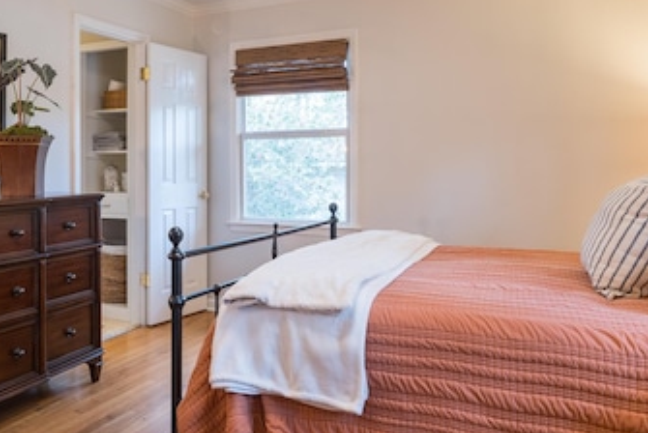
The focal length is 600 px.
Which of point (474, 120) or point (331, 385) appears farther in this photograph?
point (474, 120)

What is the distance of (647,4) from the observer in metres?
3.55

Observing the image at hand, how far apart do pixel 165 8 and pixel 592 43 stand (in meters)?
2.85

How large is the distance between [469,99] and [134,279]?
2555 millimetres

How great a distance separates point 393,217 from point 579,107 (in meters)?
1.31

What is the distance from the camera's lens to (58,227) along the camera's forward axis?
2745mm

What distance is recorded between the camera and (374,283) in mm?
1997

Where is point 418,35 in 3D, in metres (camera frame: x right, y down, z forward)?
(0.62, -1.21, 4.01)

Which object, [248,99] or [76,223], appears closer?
[76,223]

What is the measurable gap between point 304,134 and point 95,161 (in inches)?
64.1

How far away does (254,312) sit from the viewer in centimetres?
187

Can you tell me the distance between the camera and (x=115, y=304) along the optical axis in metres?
4.35

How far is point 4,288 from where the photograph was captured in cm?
246

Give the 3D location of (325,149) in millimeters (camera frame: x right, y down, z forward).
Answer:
(0, -490, 4329)

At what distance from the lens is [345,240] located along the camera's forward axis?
8.86 ft

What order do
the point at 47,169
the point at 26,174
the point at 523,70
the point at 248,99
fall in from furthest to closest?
the point at 248,99
the point at 523,70
the point at 47,169
the point at 26,174

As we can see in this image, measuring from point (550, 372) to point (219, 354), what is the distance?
925 mm

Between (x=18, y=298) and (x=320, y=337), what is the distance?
1.51 metres

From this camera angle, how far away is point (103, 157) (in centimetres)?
446

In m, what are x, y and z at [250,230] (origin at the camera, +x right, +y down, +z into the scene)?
(-0.57, 0.10, 4.53)

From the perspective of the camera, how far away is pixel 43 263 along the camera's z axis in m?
2.64

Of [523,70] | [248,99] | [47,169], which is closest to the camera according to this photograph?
[47,169]

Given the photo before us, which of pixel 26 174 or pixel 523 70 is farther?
pixel 523 70
